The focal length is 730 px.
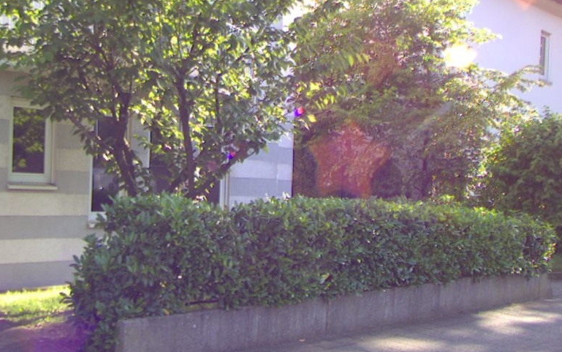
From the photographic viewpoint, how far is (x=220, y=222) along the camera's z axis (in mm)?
5804

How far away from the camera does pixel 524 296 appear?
1025 centimetres

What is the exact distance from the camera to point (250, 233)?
6243mm

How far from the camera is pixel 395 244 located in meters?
7.82

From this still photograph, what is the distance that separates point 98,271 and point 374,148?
12.2 meters

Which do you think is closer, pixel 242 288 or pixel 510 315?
pixel 242 288

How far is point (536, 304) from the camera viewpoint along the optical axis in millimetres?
9908

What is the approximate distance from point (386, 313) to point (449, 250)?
127 cm

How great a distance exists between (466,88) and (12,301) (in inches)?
500

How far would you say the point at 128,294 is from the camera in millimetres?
5919

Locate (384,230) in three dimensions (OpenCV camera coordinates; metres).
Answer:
(1.01, 0.54, 7.64)

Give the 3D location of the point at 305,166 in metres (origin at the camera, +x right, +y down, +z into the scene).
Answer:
(0.60, -0.24, 19.81)

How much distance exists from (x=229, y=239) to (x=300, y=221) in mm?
875

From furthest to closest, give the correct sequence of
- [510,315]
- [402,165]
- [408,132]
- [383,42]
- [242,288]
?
[402,165] > [383,42] > [408,132] > [510,315] > [242,288]

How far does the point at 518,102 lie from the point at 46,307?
1393 centimetres

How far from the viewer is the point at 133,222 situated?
5.69m

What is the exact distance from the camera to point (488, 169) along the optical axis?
1594 cm

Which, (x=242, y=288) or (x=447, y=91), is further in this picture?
(x=447, y=91)

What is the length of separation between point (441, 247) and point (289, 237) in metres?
2.70

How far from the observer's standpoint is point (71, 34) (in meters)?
5.87

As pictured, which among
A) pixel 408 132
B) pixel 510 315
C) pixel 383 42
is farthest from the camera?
pixel 383 42

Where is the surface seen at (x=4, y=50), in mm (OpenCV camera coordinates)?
(-2979, -1305, 7482)

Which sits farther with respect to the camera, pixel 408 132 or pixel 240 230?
pixel 408 132
